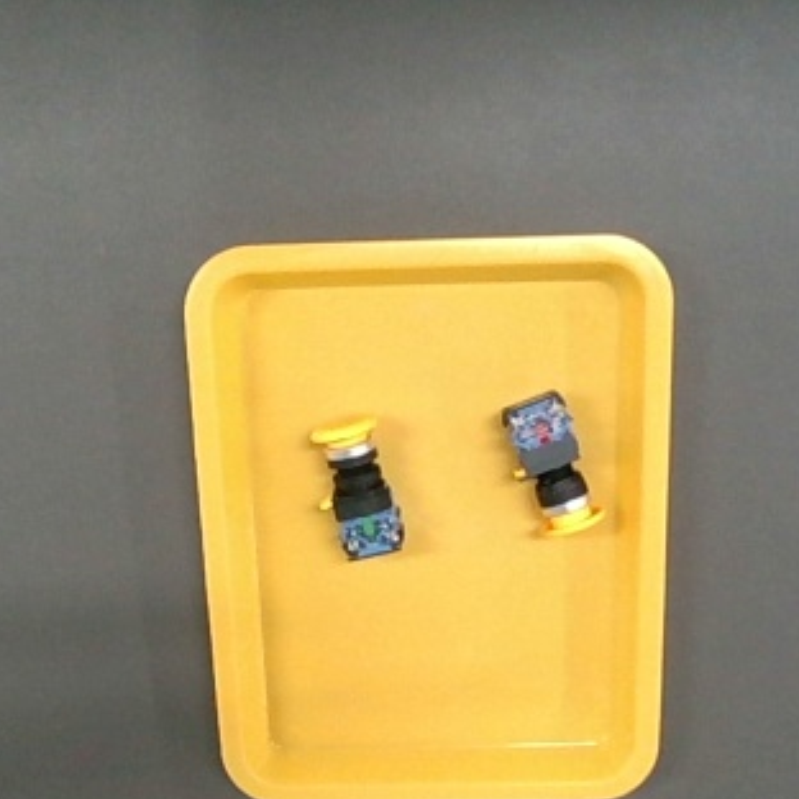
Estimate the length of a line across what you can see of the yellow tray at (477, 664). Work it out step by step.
True span ≈ 26.5 cm
Opposite edges: (204, 526), (665, 516)
Apparent span = √((665 − 204)² + (526 − 516)²) = 461 px
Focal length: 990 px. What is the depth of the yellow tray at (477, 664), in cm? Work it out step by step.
Distance from the camera = focal length × true span / apparent span = 990 × 26.5 / 461 = 56.9 cm
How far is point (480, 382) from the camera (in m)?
0.575
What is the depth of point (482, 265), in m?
0.537
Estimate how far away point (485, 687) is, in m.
0.622
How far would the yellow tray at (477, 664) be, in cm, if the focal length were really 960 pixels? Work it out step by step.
Distance from the camera = focal length × true span / apparent span = 960 × 26.5 / 461 = 55.2 cm
